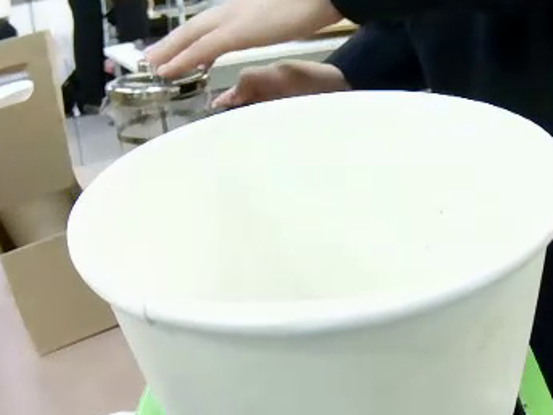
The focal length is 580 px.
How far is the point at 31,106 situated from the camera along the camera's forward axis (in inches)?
17.67

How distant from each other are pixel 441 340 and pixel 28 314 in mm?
405

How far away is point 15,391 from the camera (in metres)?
0.38

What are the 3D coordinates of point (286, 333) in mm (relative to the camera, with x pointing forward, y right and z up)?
(67, 1, -14)

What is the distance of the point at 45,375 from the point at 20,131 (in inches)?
7.69

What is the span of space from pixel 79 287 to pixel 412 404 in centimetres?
38.9

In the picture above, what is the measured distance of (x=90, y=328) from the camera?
0.44 metres

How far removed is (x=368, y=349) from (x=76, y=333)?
413mm

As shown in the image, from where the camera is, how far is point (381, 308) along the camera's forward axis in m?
0.07

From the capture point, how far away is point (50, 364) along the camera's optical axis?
412 millimetres

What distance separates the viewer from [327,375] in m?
0.07

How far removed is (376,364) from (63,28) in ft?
20.93

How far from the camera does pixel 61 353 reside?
426 millimetres

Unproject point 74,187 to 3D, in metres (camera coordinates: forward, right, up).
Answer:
(0.503, -0.180, 0.017)

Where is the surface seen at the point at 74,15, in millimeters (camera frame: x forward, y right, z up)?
(4336, -1624, 1515)

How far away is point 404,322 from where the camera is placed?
6.6cm

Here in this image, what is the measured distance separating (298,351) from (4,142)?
1.448 feet

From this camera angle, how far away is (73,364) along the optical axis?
16.20 inches
